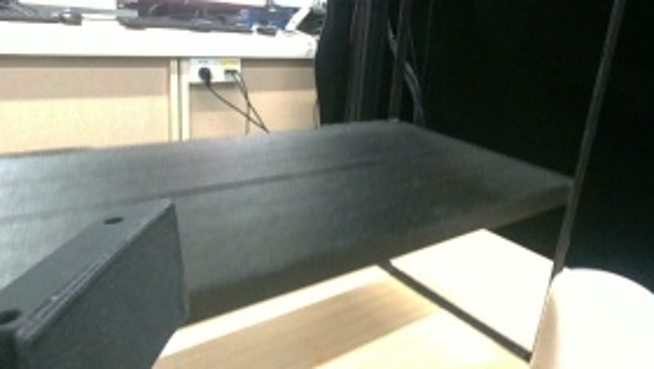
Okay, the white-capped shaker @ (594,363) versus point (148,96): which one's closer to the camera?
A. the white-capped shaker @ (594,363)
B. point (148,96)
A
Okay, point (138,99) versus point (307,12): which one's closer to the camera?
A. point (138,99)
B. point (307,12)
A
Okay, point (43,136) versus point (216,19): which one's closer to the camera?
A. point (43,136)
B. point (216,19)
A
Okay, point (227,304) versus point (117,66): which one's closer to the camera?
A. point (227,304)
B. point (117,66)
A
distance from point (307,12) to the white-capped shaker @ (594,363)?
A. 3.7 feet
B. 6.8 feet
B
